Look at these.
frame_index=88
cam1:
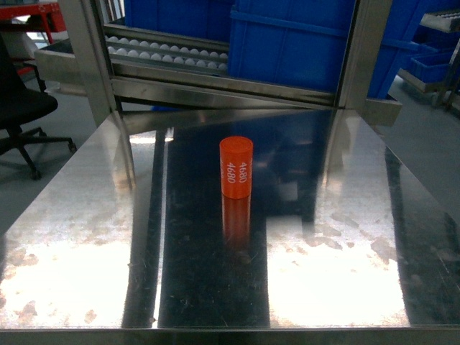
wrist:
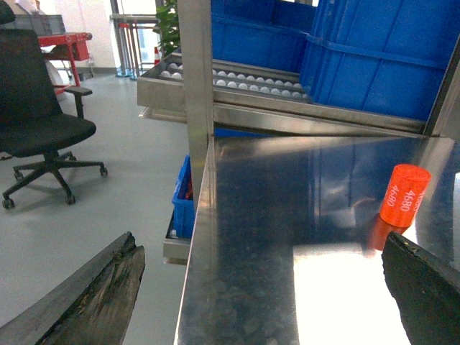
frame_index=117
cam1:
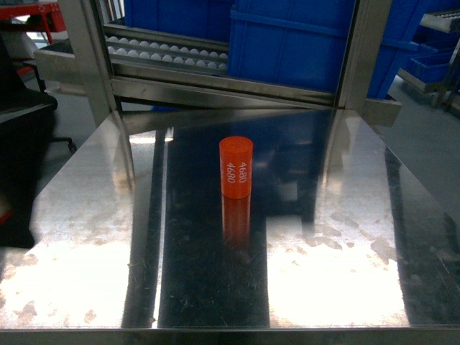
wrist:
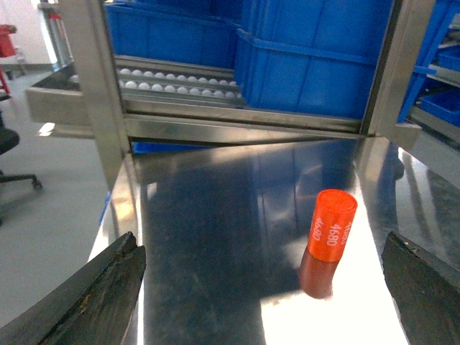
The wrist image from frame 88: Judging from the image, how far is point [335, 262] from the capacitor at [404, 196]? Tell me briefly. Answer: Approximately 5.5 in.
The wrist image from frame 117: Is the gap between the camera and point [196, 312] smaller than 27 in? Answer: yes
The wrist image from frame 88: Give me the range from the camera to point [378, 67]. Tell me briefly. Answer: Point [378, 67] sits about 29.3 in away.
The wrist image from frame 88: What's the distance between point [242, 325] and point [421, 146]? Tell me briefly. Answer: Estimated: 25.3 in.
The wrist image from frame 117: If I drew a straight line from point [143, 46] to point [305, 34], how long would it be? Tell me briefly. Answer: Looks like 24.9 in.
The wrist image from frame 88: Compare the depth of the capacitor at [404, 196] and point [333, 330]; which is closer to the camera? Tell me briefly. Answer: The nearer one is point [333, 330].
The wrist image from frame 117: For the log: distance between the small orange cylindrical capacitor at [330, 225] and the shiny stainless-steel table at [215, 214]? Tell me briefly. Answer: They're about 7.2 in apart.
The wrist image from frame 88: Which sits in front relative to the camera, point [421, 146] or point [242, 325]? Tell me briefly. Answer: That's point [242, 325].
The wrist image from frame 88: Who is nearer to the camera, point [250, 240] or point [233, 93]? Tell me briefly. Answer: That's point [250, 240].
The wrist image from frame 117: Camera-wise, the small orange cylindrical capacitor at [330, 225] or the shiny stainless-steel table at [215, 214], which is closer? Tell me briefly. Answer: Pretty sure it's the small orange cylindrical capacitor.
